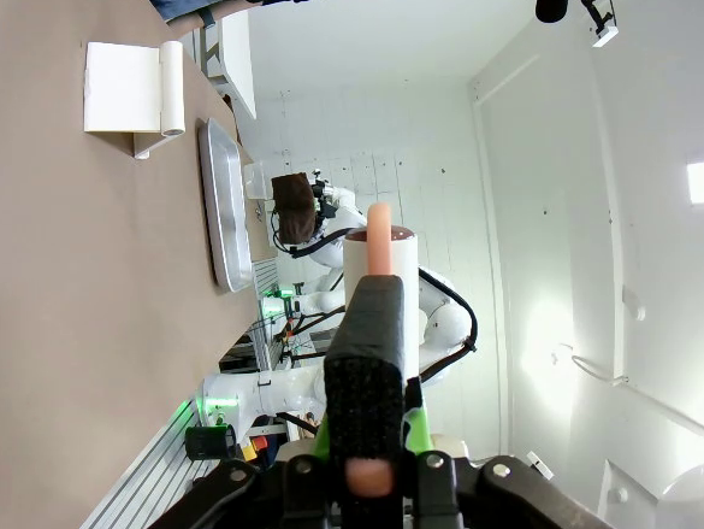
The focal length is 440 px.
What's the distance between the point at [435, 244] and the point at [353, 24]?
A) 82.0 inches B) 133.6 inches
A
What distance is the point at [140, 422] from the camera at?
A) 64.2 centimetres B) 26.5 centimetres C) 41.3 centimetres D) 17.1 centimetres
C
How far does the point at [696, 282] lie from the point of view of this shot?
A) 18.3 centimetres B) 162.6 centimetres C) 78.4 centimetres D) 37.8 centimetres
B
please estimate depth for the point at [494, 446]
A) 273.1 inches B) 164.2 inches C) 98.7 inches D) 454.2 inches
B
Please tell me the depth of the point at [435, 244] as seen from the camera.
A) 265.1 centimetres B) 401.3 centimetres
B
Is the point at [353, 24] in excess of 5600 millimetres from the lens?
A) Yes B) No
B
